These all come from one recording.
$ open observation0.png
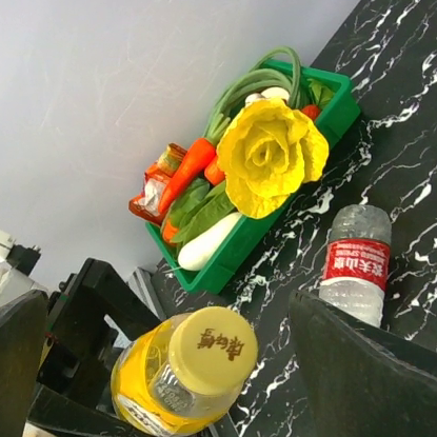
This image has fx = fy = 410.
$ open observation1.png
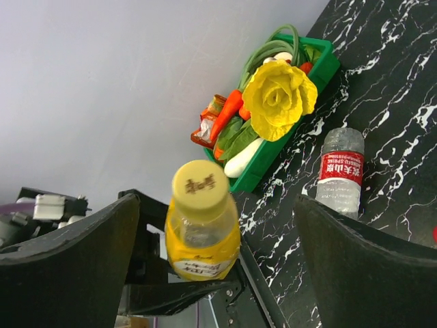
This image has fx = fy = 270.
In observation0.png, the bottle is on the right.
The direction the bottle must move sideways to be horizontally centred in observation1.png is left.
